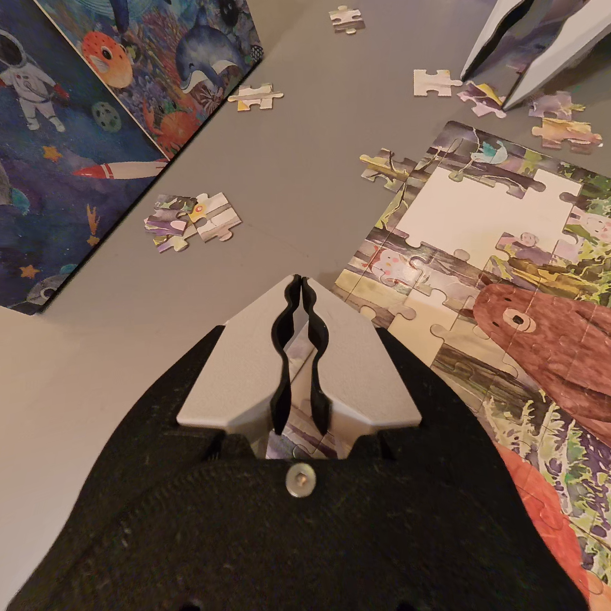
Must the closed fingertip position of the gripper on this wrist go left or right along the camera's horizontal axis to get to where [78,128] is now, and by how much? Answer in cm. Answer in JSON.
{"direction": "left", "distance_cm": 14.4}

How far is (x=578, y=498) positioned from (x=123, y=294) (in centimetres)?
28.4

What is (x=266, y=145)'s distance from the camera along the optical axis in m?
0.216

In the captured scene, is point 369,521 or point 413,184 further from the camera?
point 413,184

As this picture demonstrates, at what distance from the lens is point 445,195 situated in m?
0.188

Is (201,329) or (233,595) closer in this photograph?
(233,595)

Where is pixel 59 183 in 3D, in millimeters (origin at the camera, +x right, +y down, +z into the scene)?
(-157, -78, 163)

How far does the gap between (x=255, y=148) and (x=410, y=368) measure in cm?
21.6

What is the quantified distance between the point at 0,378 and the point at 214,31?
0.980 ft

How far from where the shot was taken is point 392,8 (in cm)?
26.6

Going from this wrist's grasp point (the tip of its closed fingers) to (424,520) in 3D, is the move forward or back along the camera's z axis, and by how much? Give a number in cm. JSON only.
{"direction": "back", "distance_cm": 10.8}

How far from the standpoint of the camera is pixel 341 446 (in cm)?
13.8

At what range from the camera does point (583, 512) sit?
12.3 cm

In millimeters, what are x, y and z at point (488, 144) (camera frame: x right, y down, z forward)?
(143, -126, 201)

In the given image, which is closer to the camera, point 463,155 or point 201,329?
point 201,329

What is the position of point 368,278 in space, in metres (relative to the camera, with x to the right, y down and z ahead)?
(0.042, -0.018, 0.171)

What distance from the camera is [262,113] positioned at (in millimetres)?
228

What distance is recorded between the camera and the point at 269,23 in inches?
10.69

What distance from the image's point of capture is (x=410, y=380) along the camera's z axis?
7.6cm

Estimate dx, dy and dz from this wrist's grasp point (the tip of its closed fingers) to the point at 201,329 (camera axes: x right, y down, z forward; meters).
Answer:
(-0.068, 0.030, 0.014)

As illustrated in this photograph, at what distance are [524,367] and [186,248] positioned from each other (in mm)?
230

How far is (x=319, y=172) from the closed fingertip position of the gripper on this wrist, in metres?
0.104

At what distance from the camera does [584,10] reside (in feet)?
0.547

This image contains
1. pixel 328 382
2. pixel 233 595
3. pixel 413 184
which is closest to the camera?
pixel 233 595

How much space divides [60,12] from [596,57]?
1.326 ft

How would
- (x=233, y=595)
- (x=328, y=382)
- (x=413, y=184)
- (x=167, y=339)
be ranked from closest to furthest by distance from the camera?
1. (x=233, y=595)
2. (x=328, y=382)
3. (x=167, y=339)
4. (x=413, y=184)

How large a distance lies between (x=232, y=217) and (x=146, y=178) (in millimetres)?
79
